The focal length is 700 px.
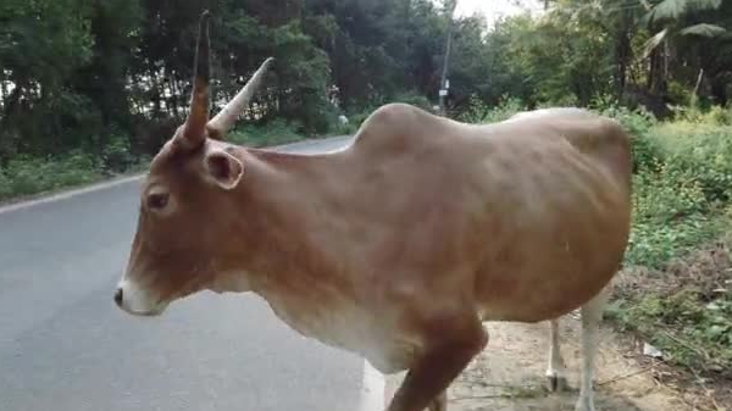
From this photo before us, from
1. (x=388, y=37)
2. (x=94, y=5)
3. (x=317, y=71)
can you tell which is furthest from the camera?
(x=388, y=37)

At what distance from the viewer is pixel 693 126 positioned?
12.6 meters

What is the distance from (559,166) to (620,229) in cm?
52

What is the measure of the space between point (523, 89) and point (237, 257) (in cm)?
3657

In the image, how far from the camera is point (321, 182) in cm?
255

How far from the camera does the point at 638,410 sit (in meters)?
3.83

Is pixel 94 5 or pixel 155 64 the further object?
pixel 155 64

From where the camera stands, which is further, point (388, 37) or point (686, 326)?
point (388, 37)

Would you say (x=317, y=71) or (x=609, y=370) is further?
(x=317, y=71)

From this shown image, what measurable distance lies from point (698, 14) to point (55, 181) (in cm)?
1832

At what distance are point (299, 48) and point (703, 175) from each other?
21.9m

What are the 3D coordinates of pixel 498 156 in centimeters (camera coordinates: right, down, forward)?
(53, -20, 283)

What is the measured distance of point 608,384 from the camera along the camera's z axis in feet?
13.7

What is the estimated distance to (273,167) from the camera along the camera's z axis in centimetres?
254

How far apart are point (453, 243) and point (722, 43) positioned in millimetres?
21856

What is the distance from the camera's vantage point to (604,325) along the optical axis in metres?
5.16

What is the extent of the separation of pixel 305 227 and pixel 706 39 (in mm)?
22329

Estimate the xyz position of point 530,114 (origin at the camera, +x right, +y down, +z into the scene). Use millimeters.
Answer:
(867, -484, 3725)

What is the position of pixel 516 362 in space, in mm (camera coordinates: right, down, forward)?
(976, 1019, 4563)

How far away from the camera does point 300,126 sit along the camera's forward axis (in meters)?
30.1

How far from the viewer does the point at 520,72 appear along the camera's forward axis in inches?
1473

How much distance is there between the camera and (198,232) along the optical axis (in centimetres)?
237

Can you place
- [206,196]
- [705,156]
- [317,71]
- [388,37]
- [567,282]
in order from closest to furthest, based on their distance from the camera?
[206,196], [567,282], [705,156], [317,71], [388,37]
